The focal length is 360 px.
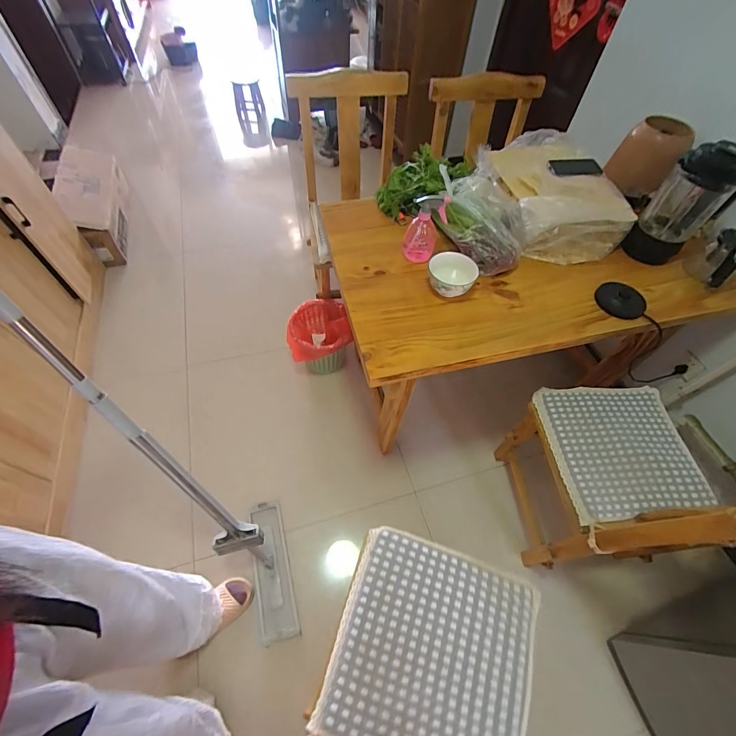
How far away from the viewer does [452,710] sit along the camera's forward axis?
70.0 centimetres

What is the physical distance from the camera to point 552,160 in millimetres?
1194

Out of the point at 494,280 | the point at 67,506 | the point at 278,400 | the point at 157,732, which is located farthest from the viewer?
the point at 278,400

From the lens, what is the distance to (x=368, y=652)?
741 mm

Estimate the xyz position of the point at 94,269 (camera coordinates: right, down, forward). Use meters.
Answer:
(-1.487, -0.535, 1.950)

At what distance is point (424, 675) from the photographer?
0.73 m

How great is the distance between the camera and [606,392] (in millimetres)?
1148

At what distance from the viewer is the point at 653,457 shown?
1.03 meters

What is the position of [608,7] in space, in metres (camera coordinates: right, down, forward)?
(1.025, -1.538, 1.533)

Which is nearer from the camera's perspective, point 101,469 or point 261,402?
point 101,469

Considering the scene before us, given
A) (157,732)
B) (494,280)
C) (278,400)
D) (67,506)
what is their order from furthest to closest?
1. (278,400)
2. (67,506)
3. (494,280)
4. (157,732)

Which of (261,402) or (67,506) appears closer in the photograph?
(67,506)

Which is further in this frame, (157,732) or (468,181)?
(468,181)

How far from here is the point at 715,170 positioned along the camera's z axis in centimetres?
90.1

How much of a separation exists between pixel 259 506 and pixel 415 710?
836mm

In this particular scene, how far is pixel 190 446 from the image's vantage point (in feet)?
5.56

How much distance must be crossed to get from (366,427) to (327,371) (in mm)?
326

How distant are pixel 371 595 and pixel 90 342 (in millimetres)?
1707

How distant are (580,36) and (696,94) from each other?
0.92 meters

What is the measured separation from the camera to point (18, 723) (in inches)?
14.94

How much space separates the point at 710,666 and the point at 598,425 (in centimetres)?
67.5

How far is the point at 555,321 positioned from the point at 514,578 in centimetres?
63.5

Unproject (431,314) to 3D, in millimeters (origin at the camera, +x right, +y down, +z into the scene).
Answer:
(163, -136, 920)
